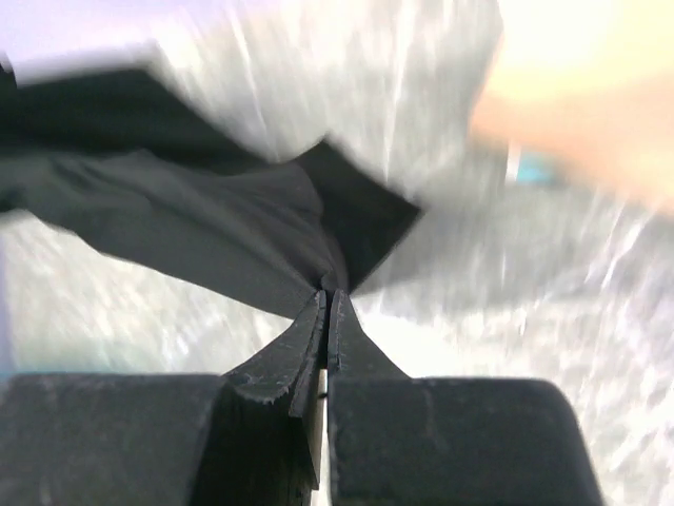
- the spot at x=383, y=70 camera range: 18.5 in.
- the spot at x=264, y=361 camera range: 3.4 in.
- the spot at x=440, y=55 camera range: 17.6 in.
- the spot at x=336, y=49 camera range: 19.3 in.
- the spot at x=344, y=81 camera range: 19.2 in.
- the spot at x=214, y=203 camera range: 14.3 in.
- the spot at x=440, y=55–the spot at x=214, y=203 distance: 11.5 in.
